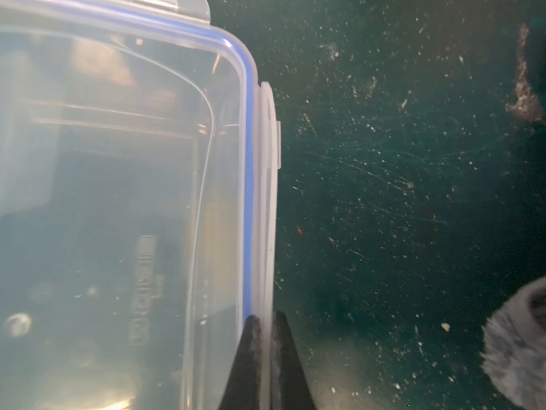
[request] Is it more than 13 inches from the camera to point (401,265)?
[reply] no
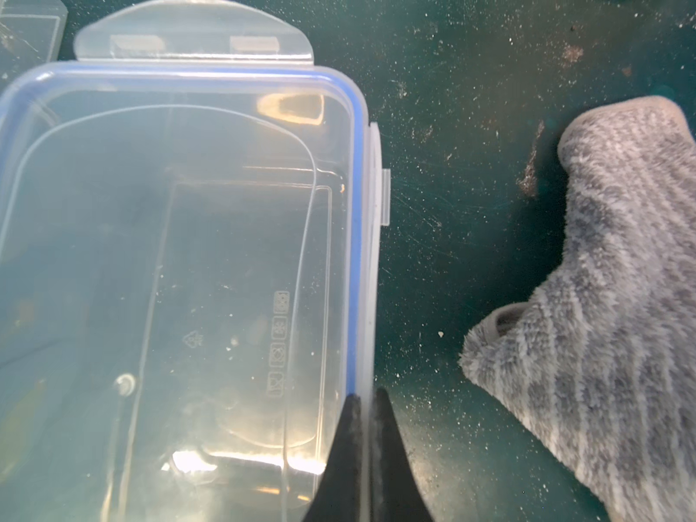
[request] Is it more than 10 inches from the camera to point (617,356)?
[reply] no
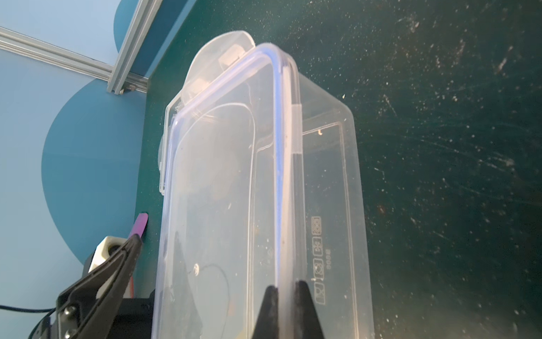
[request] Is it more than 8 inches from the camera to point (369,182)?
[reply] no
